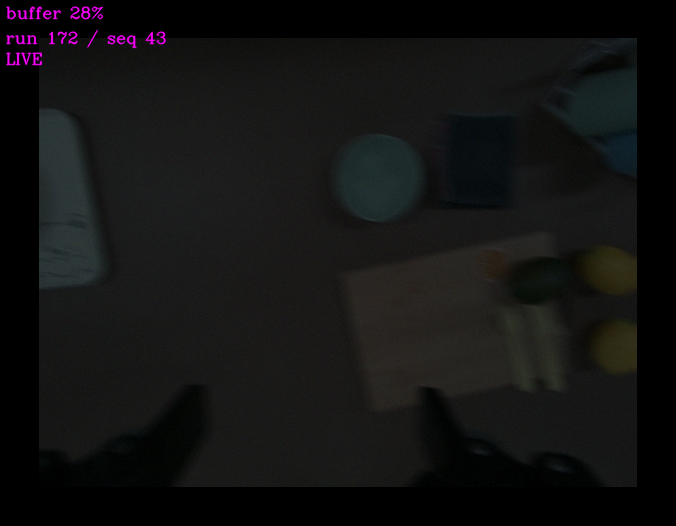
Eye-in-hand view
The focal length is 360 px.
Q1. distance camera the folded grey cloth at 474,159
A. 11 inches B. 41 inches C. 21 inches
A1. C

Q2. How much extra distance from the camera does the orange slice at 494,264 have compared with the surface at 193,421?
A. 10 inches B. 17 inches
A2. B

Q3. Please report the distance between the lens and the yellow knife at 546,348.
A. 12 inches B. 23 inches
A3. B

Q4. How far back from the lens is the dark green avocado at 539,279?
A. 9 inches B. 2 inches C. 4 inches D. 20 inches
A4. D

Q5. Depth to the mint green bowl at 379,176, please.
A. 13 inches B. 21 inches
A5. B

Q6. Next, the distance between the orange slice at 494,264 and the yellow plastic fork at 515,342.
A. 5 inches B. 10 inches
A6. A

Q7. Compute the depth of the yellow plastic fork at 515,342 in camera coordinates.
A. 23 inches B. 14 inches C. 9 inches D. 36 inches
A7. A

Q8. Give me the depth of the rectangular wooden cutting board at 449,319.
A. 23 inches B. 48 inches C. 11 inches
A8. A

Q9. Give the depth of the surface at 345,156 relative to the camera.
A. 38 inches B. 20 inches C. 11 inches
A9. B

